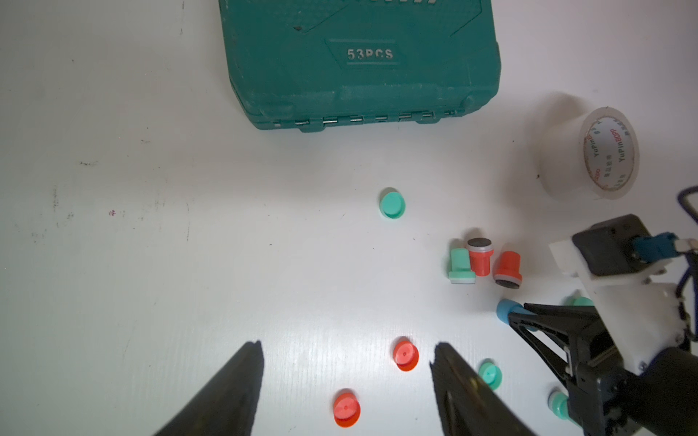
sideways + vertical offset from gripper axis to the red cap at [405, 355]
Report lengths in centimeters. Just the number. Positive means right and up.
[6.0, -14.8]

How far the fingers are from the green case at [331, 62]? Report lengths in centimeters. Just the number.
19.2

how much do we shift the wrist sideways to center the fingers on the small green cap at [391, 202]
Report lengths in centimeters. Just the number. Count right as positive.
4.5

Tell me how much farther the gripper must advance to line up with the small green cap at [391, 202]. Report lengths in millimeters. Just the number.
174

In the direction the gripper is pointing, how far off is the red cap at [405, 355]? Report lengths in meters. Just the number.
0.105

